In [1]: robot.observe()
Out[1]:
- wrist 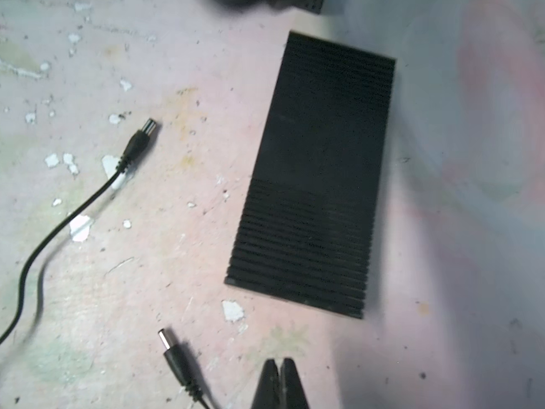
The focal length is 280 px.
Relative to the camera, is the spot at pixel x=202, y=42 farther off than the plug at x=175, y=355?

yes

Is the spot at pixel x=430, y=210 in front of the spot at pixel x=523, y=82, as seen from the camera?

yes

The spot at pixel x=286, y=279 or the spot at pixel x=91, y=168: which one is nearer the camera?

spot at pixel x=286, y=279

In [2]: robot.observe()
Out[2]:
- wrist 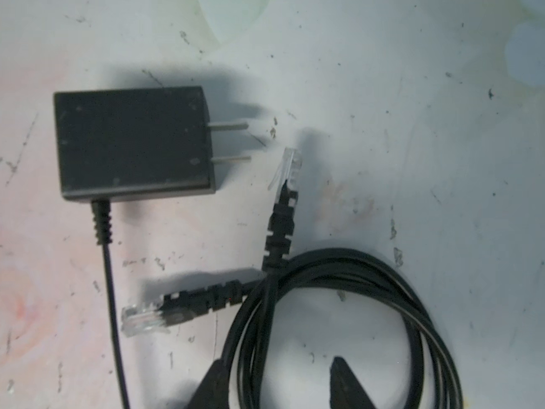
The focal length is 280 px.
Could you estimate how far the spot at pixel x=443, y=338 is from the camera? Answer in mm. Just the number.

135

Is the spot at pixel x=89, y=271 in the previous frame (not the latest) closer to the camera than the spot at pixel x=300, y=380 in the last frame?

no

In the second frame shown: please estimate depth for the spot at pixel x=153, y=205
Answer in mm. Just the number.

122

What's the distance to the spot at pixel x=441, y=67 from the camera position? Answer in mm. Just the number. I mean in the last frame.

143

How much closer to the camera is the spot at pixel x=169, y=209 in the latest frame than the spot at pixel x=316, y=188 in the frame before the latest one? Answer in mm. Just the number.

22

